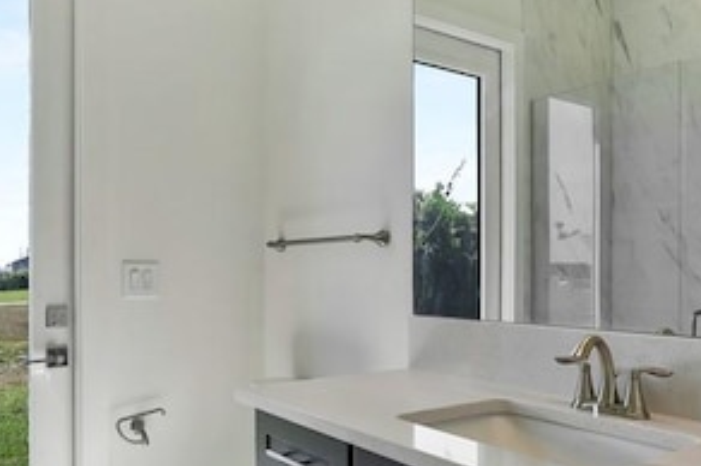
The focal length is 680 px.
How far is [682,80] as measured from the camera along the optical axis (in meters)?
1.32

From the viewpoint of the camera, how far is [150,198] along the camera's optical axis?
2249 millimetres

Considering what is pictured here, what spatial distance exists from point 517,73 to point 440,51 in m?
0.26

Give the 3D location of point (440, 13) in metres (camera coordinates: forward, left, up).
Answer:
(1.81, -0.23, 0.57)

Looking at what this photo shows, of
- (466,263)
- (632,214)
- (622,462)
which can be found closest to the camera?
(622,462)

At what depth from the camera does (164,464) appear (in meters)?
2.22

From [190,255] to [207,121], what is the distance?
479mm

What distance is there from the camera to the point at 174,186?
2303 millimetres

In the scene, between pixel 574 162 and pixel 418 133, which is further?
pixel 418 133

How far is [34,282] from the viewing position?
6.80ft

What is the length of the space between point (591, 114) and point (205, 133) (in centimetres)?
138

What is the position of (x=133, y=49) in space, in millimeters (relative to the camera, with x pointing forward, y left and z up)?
(2234, 717, 597)

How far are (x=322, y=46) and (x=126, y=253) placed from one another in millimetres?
934

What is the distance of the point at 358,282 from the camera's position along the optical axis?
207 centimetres

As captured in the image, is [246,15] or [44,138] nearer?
[44,138]

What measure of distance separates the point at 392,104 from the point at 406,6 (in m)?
0.27

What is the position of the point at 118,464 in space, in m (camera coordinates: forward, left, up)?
(2.12, 0.75, -0.75)

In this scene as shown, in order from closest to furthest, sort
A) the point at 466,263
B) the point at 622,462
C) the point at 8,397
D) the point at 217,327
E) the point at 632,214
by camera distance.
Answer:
the point at 622,462 < the point at 632,214 < the point at 466,263 < the point at 8,397 < the point at 217,327

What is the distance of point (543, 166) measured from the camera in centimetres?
157

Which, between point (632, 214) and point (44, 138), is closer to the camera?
point (632, 214)

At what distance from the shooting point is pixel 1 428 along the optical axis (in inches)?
78.7

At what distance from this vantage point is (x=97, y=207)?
213 centimetres

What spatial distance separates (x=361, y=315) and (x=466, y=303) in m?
0.44
